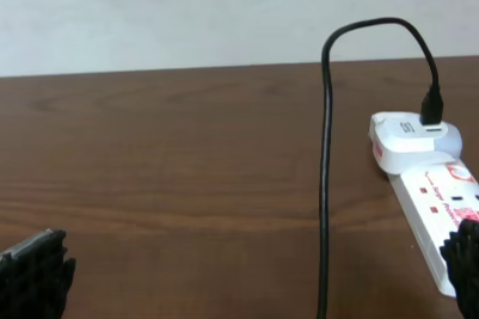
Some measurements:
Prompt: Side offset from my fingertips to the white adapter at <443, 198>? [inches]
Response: right: 6.0

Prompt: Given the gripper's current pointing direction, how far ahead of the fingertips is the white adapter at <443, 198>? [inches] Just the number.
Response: 7.0

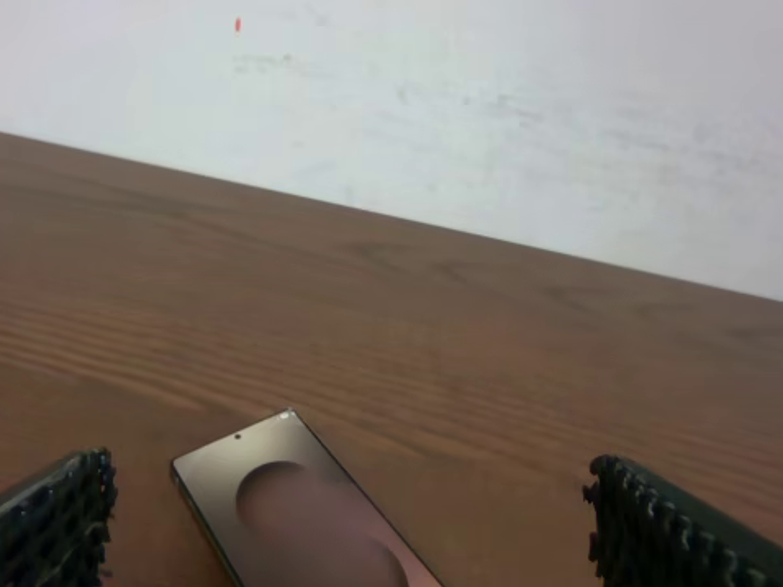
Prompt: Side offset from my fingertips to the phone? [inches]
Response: left: 1.2

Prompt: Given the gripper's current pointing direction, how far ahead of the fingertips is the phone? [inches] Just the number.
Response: 4.3

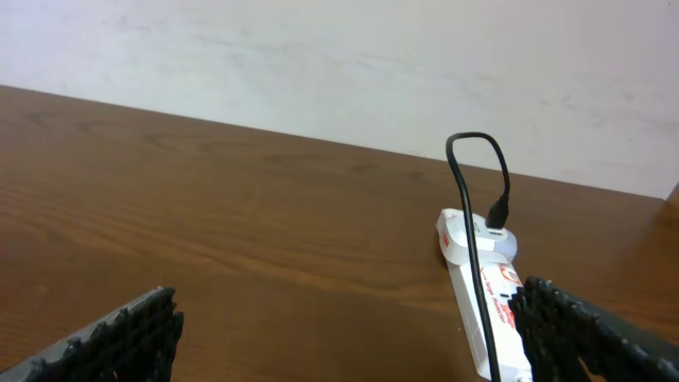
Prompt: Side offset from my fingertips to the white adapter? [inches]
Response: right: 6.0

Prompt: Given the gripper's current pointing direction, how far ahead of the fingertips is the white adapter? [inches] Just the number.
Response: 8.2

